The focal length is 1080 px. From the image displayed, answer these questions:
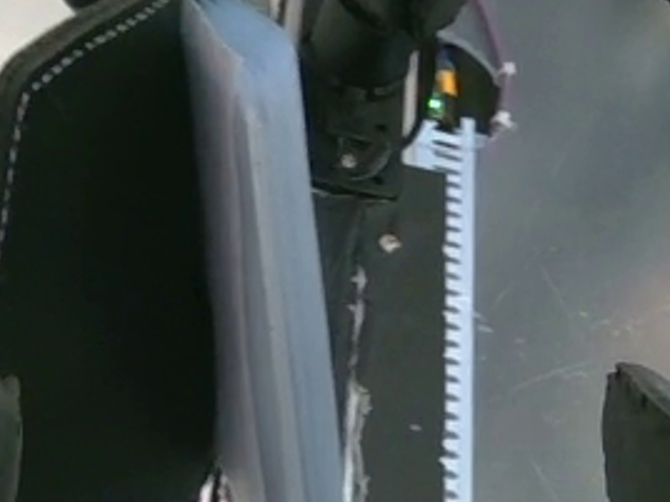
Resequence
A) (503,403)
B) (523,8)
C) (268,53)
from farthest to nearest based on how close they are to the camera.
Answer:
(523,8) > (503,403) > (268,53)

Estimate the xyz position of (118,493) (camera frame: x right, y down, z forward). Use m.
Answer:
(-0.034, 0.038, 0.168)

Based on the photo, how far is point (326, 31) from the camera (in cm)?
62.8

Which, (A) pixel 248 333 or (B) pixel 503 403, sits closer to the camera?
(A) pixel 248 333

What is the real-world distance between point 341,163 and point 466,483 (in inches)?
7.65

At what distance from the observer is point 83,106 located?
5.38 inches

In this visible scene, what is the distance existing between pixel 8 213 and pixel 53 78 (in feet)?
0.057

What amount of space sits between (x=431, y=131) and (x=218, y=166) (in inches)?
21.03

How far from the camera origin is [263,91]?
0.449 feet

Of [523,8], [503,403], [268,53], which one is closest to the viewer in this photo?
[268,53]

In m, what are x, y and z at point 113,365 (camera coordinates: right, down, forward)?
(-0.032, 0.017, 0.157)

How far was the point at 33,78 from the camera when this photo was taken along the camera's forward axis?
12.9 centimetres

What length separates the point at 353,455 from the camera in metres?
0.540

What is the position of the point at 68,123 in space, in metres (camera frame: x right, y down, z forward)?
(-0.034, -0.016, 0.135)

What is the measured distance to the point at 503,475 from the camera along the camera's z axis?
0.559 m

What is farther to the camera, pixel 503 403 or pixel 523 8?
pixel 523 8

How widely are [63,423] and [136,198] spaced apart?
3.4 cm

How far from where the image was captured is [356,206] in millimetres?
624

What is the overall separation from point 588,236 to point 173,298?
1.752 ft

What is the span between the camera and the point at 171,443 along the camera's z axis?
6.82 inches

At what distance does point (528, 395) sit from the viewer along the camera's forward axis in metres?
0.590

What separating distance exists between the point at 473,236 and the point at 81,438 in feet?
1.628
